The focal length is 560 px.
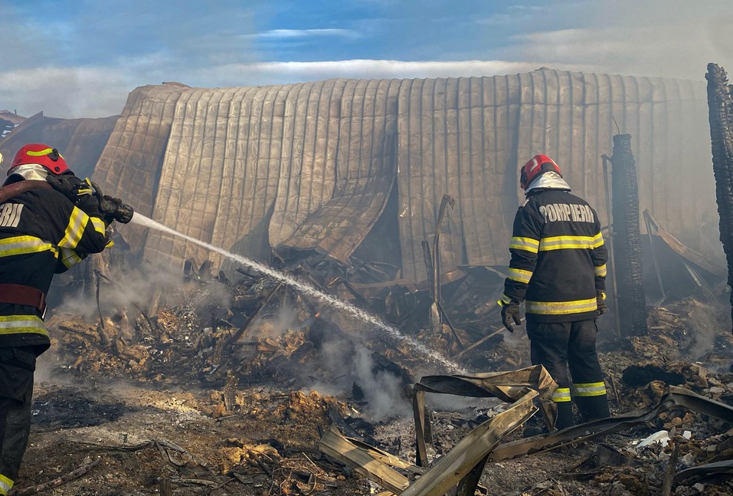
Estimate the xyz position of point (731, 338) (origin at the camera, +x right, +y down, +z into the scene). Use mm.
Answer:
(5113, 1275, 8172)

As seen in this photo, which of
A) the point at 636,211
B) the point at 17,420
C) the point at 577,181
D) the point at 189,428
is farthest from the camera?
the point at 577,181

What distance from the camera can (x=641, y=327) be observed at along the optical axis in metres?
8.11

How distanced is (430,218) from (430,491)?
1027 centimetres

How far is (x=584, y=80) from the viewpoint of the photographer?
42.8 feet

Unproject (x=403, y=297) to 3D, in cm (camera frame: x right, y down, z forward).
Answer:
(64, 88, 998)

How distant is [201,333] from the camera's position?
890cm

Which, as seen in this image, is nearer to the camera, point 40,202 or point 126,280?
point 40,202

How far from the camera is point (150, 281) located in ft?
35.6

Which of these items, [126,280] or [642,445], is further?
[126,280]

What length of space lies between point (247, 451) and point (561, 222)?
321cm

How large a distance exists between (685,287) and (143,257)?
11.2 meters

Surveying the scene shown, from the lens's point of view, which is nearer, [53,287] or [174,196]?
[53,287]

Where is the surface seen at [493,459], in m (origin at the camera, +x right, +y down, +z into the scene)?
(0.72, 1.20, 3.20)

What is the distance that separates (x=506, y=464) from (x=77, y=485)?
119 inches

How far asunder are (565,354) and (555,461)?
922mm

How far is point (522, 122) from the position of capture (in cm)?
1273

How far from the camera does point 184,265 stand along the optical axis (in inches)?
466

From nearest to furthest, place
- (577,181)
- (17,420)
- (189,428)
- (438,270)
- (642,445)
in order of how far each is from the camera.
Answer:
(17,420) < (642,445) < (189,428) < (438,270) < (577,181)

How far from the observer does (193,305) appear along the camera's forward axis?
9.85 meters

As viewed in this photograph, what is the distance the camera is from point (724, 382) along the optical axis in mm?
5270

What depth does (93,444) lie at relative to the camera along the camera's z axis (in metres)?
4.33

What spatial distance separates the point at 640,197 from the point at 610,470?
32.2ft
